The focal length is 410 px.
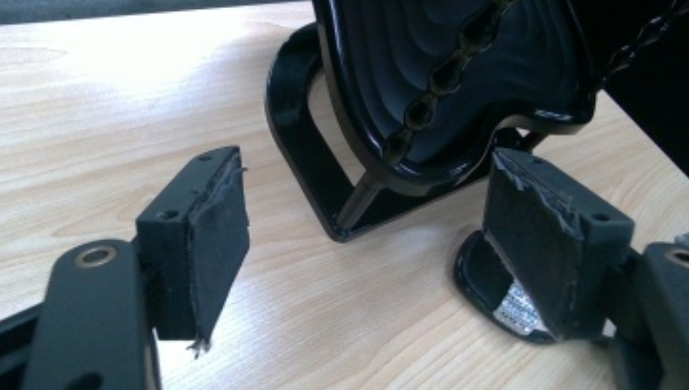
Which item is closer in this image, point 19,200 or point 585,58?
point 19,200

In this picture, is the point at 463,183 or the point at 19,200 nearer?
the point at 19,200

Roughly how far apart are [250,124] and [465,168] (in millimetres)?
194

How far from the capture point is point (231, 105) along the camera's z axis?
1.234 ft

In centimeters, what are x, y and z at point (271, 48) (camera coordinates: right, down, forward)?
(-7.7, -15.4, 42.9)

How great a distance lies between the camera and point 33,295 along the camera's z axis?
253 mm

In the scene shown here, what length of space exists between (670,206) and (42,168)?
0.669 metres

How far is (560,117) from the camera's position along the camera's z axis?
343mm

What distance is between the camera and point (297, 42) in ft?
1.398

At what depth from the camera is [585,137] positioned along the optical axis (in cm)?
53.4

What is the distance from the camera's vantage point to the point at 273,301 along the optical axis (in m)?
0.300

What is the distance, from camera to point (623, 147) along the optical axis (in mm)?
552

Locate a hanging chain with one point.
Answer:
(452,77)

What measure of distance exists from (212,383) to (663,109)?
846mm

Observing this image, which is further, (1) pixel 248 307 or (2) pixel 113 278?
(1) pixel 248 307

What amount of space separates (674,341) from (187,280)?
3.03 inches

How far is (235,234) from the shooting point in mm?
97

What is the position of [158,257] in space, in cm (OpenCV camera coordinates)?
(-3.4, 1.1, 7.5)
